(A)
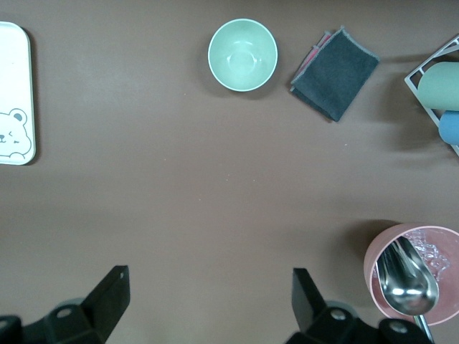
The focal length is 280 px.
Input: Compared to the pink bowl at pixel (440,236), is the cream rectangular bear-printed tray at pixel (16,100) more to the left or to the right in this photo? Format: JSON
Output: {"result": "left"}
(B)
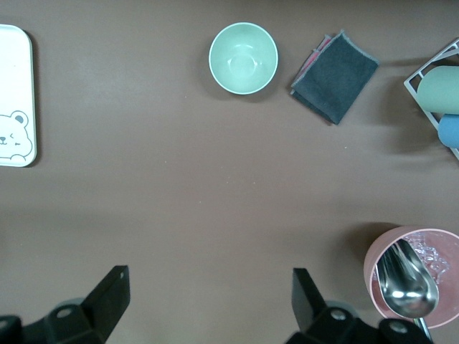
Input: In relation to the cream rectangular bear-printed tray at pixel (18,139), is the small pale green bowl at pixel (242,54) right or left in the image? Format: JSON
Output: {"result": "right"}
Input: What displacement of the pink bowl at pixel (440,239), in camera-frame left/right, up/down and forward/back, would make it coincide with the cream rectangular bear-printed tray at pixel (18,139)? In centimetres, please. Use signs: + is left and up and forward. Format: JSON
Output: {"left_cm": 83.8, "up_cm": 19.7, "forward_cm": 1.8}
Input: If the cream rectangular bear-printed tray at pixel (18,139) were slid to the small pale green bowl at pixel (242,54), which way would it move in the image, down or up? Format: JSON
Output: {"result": "up"}
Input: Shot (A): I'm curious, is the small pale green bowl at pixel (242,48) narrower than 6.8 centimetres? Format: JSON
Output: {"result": false}
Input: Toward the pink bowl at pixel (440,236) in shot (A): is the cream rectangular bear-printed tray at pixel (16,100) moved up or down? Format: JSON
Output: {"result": "down"}
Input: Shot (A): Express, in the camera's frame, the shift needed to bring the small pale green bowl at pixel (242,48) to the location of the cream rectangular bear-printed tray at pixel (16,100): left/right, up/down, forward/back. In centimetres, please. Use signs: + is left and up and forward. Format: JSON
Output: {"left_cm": 44.4, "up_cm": -9.0, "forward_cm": 2.6}
